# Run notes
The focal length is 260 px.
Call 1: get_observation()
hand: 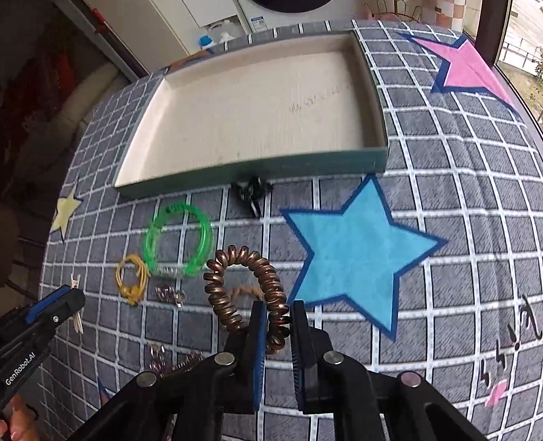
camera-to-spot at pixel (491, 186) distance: 0.165 m.
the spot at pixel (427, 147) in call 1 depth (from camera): 0.197 m.
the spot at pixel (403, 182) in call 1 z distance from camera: 0.193 m.
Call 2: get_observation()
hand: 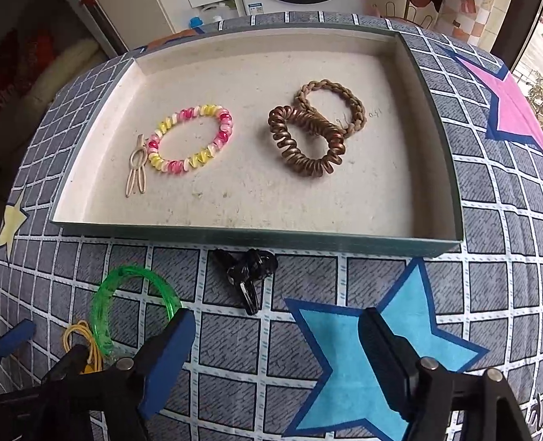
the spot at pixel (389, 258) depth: 0.139 m.
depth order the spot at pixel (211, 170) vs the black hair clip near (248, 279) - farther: The spot at pixel (211, 170).
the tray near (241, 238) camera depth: 0.131 m.
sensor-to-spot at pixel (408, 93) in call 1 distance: 0.225 m.
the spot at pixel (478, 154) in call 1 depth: 0.179 m.
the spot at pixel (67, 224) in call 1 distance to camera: 0.332 m.
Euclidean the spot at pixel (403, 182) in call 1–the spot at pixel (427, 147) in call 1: 0.050 m.
